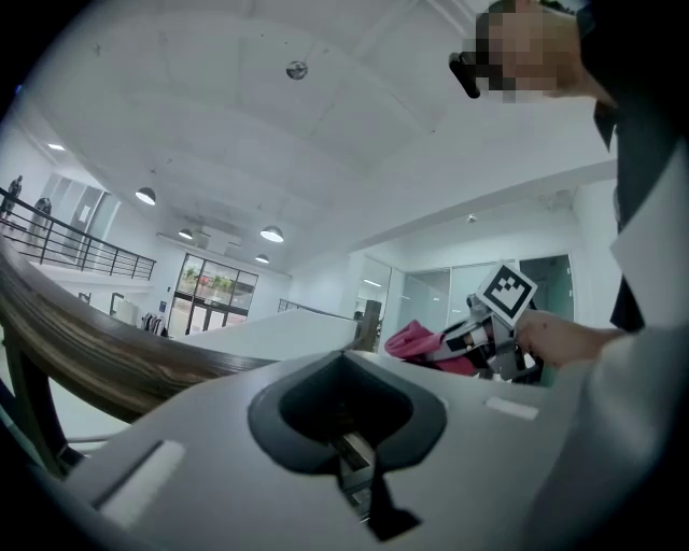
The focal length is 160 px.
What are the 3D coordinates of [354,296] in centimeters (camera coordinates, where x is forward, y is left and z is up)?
(292.1, -22.5, -40.9)

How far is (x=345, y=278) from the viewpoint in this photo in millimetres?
2937

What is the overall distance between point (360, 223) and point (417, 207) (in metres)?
1.03

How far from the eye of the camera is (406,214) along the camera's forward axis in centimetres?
161.4

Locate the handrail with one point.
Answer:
(93, 354)

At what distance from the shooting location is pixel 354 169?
261.5 centimetres

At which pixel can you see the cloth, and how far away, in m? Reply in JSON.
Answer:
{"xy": [415, 342], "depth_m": 0.228}

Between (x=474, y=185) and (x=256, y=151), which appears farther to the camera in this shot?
(x=256, y=151)

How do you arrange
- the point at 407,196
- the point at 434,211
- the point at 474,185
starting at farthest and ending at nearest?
1. the point at 407,196
2. the point at 434,211
3. the point at 474,185

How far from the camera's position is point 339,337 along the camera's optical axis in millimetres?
1684

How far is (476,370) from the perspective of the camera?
188 mm

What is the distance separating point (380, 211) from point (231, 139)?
2951 mm

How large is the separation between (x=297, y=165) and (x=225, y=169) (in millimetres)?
1747

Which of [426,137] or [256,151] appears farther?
[256,151]

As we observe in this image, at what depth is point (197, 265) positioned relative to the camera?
5.21m

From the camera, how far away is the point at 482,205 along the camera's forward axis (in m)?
1.01

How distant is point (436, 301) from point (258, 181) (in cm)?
451.8

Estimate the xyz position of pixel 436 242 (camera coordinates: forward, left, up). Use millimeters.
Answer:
(3141, -1998, 666)

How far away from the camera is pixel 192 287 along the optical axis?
5.00m
